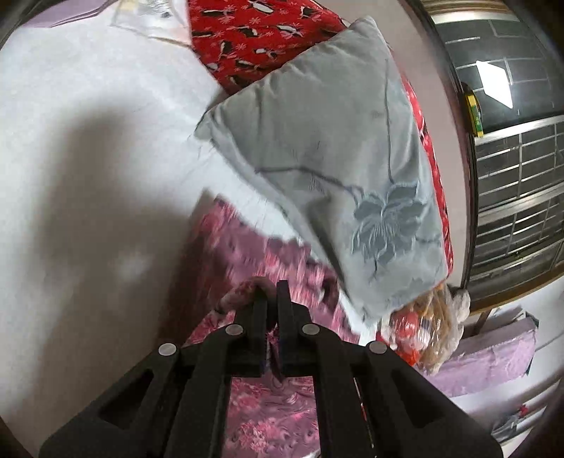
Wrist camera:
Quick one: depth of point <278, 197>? 11.6 inches.
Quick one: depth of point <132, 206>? 5.9 inches.
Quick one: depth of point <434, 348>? 28.1 inches.
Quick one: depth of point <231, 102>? 8.7 inches.
